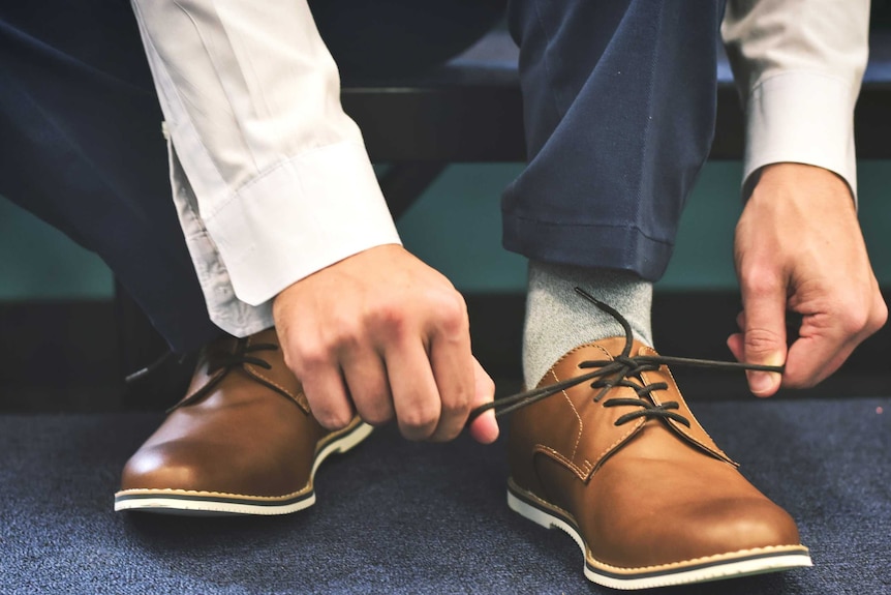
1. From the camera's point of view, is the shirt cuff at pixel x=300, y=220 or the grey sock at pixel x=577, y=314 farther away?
grey sock
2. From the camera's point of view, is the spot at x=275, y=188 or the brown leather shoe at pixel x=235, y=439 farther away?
brown leather shoe at pixel x=235, y=439
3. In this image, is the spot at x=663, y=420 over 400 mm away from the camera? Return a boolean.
True
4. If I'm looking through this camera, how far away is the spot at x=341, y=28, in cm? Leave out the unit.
114.4
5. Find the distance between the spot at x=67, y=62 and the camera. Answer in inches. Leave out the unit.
39.6
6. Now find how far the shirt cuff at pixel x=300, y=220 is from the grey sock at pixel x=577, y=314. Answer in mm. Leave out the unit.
271
